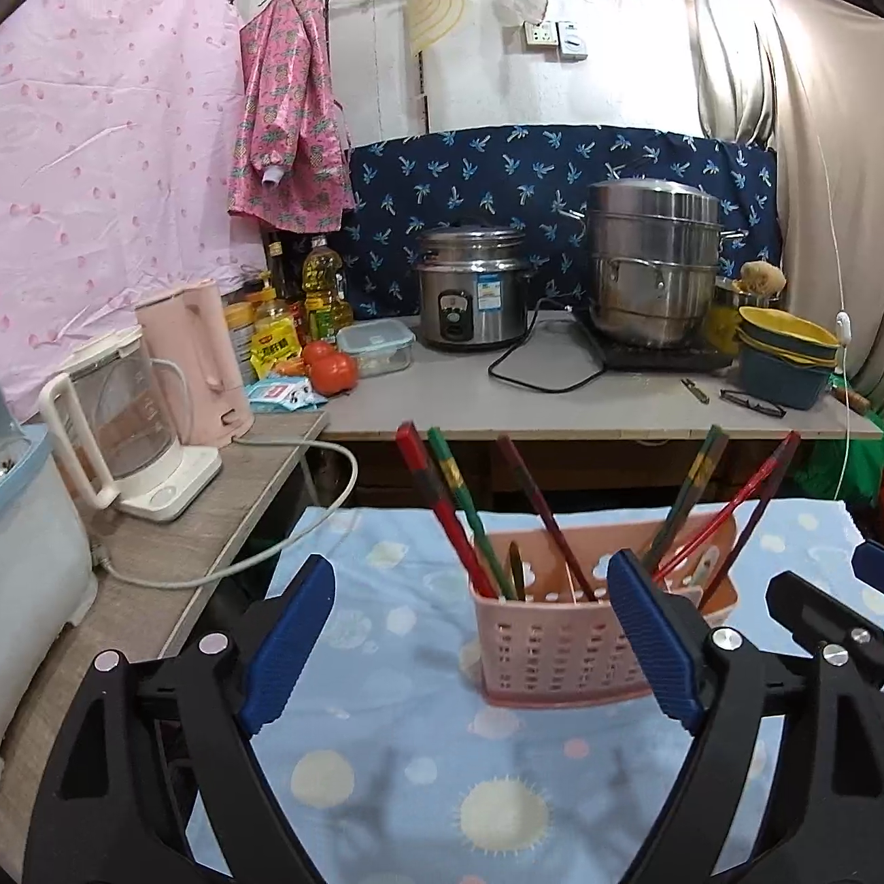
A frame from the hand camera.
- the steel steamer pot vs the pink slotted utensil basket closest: The pink slotted utensil basket.
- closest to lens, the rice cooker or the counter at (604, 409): The counter.
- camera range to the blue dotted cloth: 9.2 inches.
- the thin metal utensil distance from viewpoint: 10.8 inches.
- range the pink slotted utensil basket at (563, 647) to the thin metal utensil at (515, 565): 2.6 inches.
